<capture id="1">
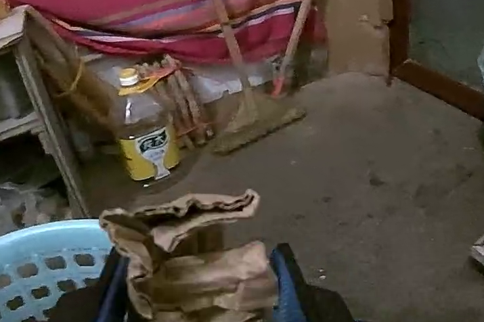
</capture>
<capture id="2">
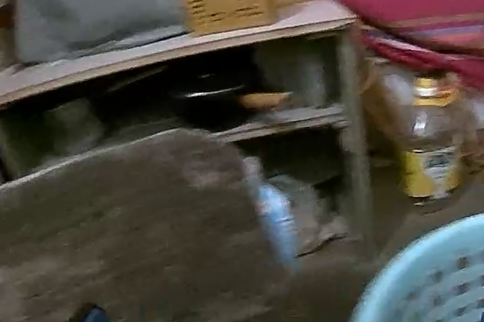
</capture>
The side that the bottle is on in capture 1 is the left.
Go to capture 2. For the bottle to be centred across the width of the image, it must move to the left.
